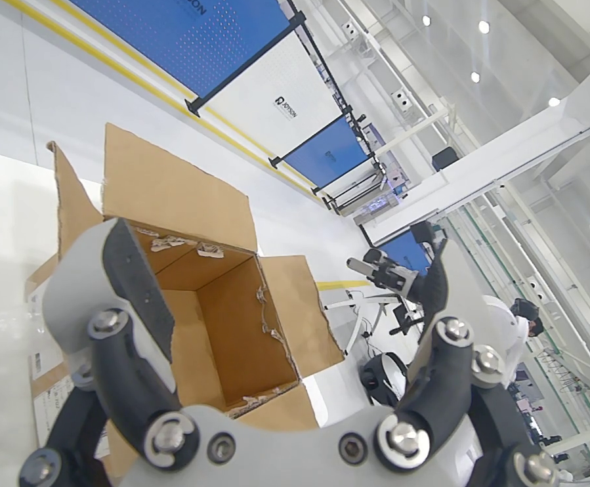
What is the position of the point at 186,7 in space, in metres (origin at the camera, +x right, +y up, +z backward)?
(-0.704, 1.521, -1.874)

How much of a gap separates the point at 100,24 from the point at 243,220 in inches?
85.50

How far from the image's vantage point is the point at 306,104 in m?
3.094

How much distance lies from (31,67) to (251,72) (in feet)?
5.305

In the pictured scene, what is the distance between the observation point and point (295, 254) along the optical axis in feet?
10.097

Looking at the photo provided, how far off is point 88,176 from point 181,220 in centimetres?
117.6

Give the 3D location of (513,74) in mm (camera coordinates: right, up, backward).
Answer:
(4218, 3257, -5759)

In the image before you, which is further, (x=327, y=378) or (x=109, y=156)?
(x=327, y=378)

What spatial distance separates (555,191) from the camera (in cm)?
669.9

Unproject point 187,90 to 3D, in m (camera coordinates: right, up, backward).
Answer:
(-0.923, 1.315, -2.570)

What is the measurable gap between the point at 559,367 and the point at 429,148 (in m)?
5.247

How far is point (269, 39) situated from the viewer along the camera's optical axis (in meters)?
2.296

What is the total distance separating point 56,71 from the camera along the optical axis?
56.59 inches

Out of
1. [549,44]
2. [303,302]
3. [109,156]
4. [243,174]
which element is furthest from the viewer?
[549,44]

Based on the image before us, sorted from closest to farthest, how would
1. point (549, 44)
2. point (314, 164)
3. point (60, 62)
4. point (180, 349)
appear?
point (180, 349)
point (60, 62)
point (314, 164)
point (549, 44)

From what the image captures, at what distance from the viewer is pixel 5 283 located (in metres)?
0.354

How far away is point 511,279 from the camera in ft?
22.006

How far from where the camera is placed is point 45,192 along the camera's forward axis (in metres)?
0.453

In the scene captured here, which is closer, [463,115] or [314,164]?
[314,164]

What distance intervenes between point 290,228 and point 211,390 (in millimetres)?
2824

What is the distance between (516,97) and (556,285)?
402.0cm

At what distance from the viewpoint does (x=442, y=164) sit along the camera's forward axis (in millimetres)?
5996

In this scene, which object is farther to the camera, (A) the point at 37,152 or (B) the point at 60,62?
(B) the point at 60,62
